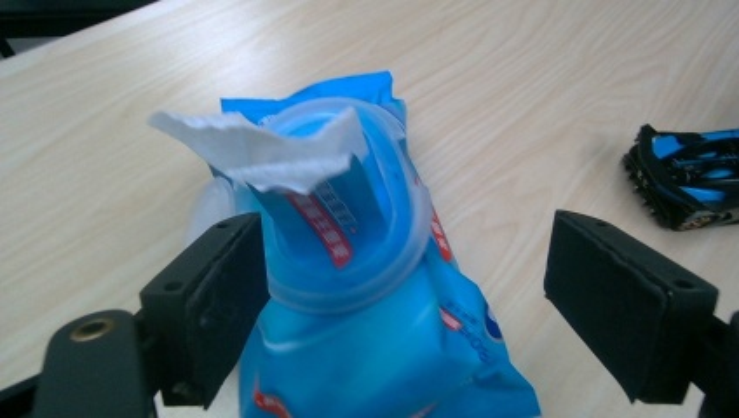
measured distance the spot at 434,84 to the car at 689,175: 0.184m
camera-to-spot at 699,230 distance: 0.250m
the spot at 649,371 z distance from camera: 0.066m
range offset the car at 689,175 behind the spot at 347,239: 0.107m
straight-line distance the spot at 347,239 to the spot at 61,300: 0.181m
farther of the spot at 434,84 and the spot at 129,237: the spot at 434,84
the spot at 616,35 distance to camera: 0.355m
range the spot at 129,237 to the spot at 649,371: 0.251m
